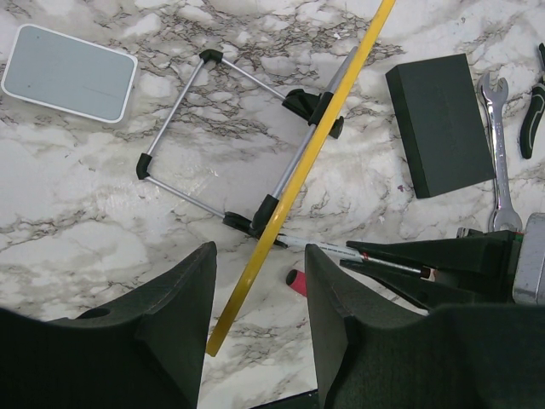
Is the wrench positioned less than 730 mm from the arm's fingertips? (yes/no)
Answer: yes
